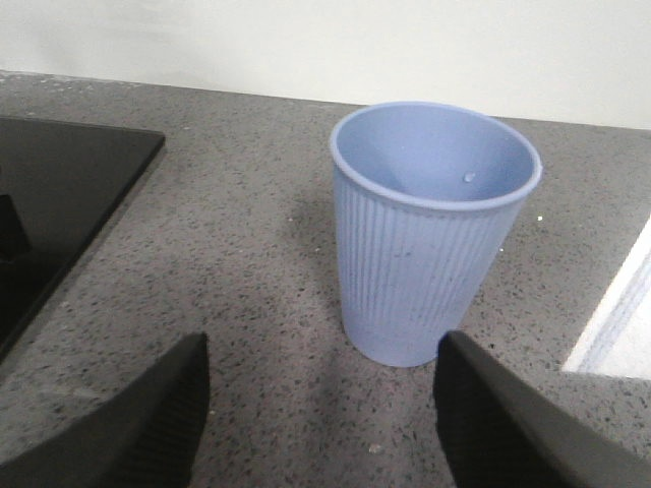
- gripper opening for the pale blue ribbed cup: 3 inches
- the pale blue ribbed cup tip-to-tip length: 4 inches
- the pale blue ribbed cup depth value: 9 inches
